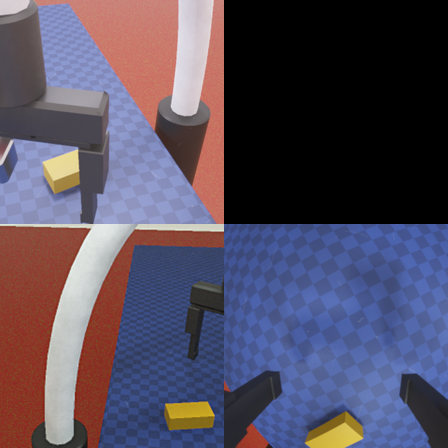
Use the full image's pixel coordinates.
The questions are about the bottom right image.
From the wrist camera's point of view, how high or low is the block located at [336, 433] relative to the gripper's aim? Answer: Move 8.9 cm down.
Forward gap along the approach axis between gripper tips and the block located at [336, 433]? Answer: 3.6 cm or so.
